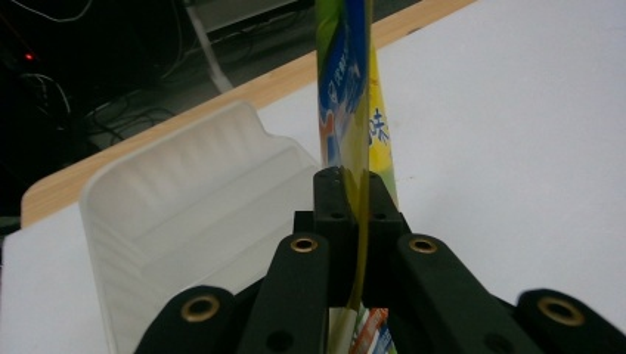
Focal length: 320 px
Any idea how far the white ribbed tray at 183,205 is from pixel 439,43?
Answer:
Around 35.9 cm
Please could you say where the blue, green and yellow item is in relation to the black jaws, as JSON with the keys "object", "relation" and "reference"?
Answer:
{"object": "blue, green and yellow item", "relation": "between", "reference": "black jaws"}
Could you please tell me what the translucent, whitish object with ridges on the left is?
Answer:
A plastic tray
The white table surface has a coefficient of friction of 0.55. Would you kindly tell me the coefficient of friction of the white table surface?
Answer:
The coefficient of friction of the white table surface is 0.55.
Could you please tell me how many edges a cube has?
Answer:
Twelve edges
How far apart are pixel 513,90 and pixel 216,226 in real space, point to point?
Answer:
Around 32.2 cm
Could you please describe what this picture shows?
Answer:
A black gripper holds a colourful packet above a white table with a wooden edge, beside an empty translucent plastic tray, with cables in the dark background.
